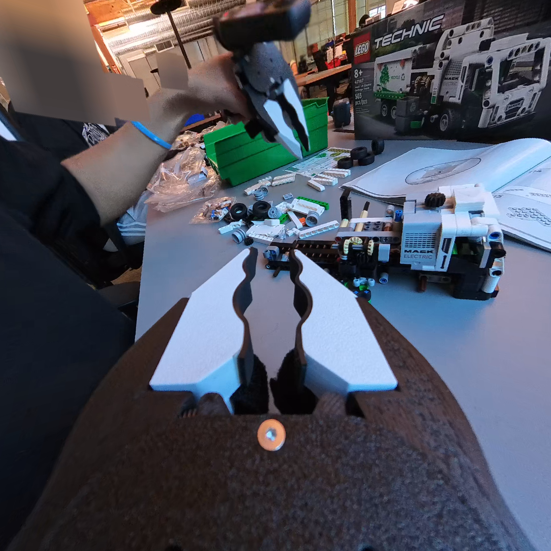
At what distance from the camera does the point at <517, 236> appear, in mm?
~210 mm
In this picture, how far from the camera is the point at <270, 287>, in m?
~0.260 m
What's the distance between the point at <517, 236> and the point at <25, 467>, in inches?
~16.6 in
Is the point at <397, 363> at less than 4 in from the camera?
yep
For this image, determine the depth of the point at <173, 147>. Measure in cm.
~82.6 cm
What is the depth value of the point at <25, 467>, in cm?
~15.3 cm
